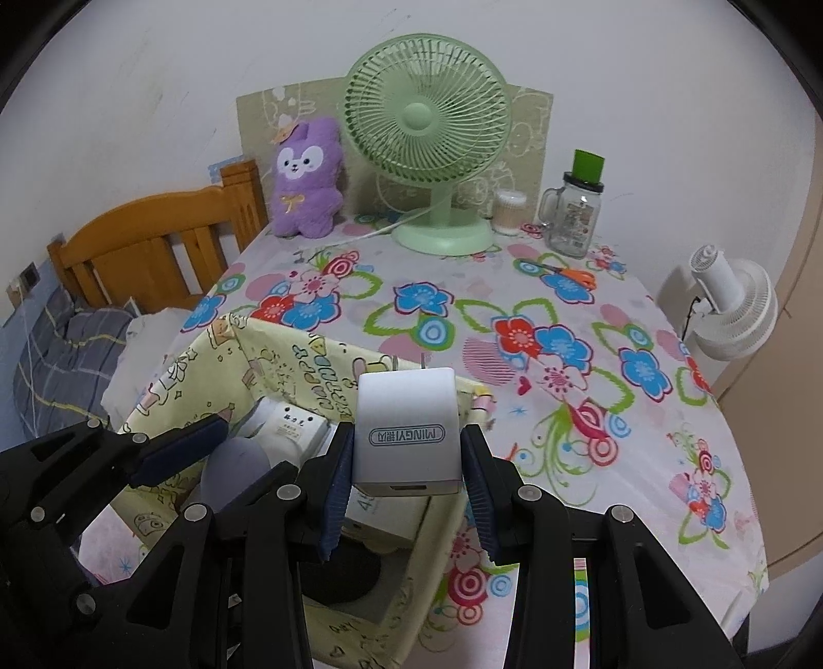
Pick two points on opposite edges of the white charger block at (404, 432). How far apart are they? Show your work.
Actual span ≈ 3.6 cm
Edge pixels: (355, 435), (458, 430)
Span in the image = √((458 − 355)² + (435 − 430)²) = 103 px
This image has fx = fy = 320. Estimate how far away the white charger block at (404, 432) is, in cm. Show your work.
Depth = focal length × actual span / span in the image = 320 × 3.6 / 103 = 11.2 cm
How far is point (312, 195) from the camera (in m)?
0.463
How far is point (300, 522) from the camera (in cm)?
6.9
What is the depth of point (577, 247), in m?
0.461
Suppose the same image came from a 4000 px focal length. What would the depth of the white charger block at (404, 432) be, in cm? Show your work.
Depth = focal length × actual span / span in the image = 4000 × 3.6 / 103 = 139.8 cm
